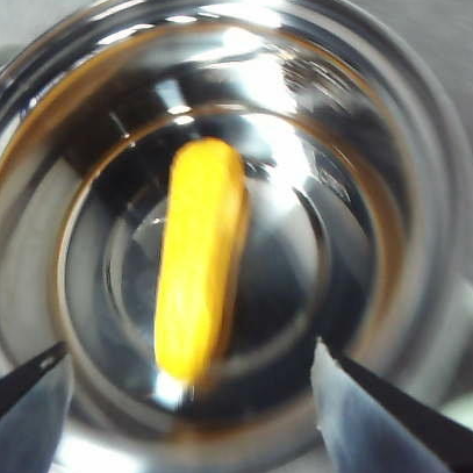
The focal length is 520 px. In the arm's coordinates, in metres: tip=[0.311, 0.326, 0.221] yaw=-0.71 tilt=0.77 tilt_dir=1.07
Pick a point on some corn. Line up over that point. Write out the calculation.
Corn: pixel (201, 262)
Going straight down, the gripper lands at: (253, 418)
Error right in the picture ≈ -0.018 m
Error up in the picture ≈ 0.068 m
Picture right, in the arm's axes = (cos(yaw), sin(yaw)) = (cos(-0.71), sin(-0.71)) = (0.758, -0.652)
Picture up, in the arm's axes = (-sin(yaw), cos(yaw)) = (0.652, 0.758)
Move = error right × picture right + error up × picture up = -0.018 × (0.758, -0.652) + 0.068 × (0.652, 0.758) = (0.031, 0.063) m
Target = tip + move = (0.311, 0.326) + (0.031, 0.063) = (0.342, 0.389) m
Length of the move = √(0.031² + 0.063²) = 0.070 m
Lined up before moving (within 0.02 m)? 0.070 ≥ 0.02, so no
